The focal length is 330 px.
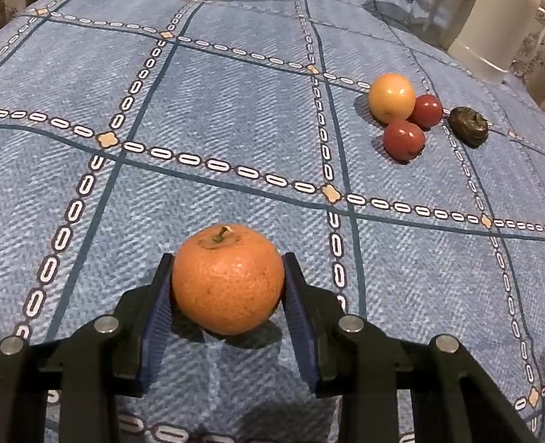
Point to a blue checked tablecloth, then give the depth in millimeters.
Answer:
[232,104], 205 millimeters

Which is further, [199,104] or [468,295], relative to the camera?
[199,104]

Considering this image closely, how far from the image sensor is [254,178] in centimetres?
17.3

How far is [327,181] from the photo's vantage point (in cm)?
18.5

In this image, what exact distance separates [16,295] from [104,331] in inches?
2.57

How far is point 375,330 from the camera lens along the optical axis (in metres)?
0.08

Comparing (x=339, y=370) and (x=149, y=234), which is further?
(x=149, y=234)

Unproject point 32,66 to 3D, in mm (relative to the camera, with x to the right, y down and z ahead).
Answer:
(-168, -106, 166)

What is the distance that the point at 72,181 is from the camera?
5.44 inches

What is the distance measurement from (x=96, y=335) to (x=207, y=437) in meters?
0.06

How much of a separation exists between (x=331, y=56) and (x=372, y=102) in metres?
0.08

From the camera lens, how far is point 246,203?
0.16m

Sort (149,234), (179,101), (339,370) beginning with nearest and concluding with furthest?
(339,370), (149,234), (179,101)

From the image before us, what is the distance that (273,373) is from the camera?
0.12 metres

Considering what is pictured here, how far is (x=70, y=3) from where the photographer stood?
21.5 cm

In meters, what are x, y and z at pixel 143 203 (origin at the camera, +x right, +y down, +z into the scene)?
(-0.061, -0.008, 0.147)

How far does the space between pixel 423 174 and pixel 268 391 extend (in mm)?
175

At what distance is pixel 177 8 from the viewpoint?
272mm
